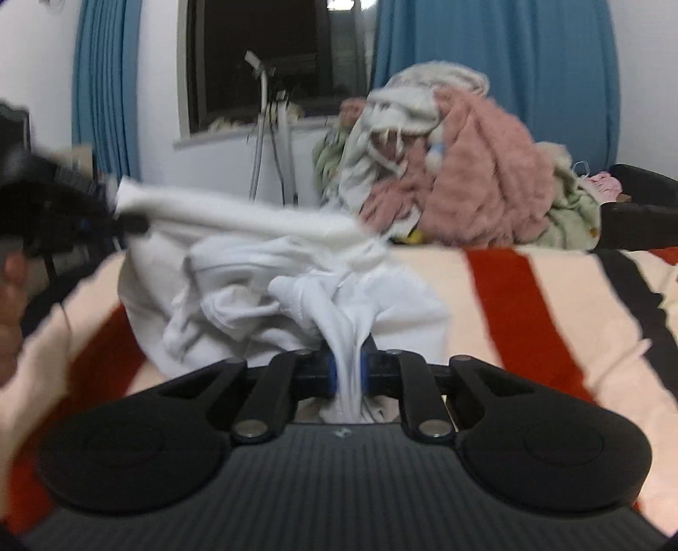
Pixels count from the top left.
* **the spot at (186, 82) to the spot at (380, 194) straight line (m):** 1.240
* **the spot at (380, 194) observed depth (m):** 0.968
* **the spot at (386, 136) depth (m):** 0.885
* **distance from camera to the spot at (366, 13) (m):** 1.228
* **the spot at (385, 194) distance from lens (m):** 0.961
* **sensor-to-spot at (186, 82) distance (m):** 1.300
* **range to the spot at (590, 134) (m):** 1.234
